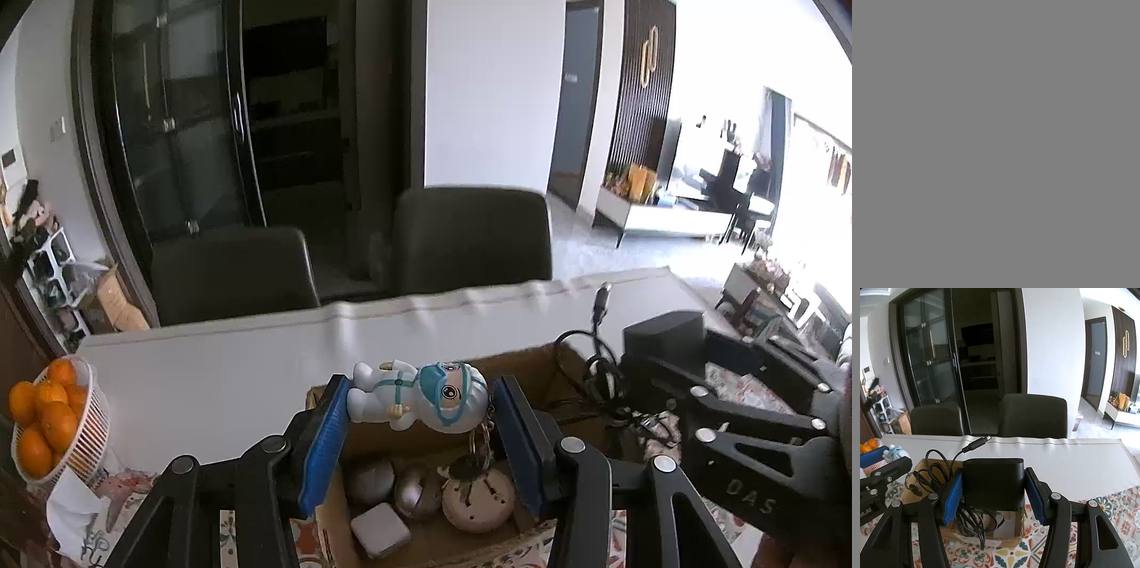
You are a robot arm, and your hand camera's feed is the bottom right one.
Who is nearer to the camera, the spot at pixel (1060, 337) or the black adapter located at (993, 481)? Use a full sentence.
Comparing the spot at pixel (1060, 337) with the black adapter located at (993, 481), the nearer to the camera is the black adapter located at (993, 481).

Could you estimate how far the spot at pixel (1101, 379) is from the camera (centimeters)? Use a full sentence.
Seen from the camera, the spot at pixel (1101, 379) lies at a depth of 233.3 centimeters.

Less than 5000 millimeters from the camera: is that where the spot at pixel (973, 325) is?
yep

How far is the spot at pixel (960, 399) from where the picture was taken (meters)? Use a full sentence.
The estimated depth of the spot at pixel (960, 399) from the camera is 1.502 meters.

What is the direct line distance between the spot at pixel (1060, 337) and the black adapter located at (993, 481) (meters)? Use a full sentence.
A string stretched from the spot at pixel (1060, 337) to the black adapter located at (993, 481) would measure 1.347 meters.

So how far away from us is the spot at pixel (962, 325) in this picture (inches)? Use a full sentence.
In camera coordinates, the spot at pixel (962, 325) has a depth of 92.2 inches.

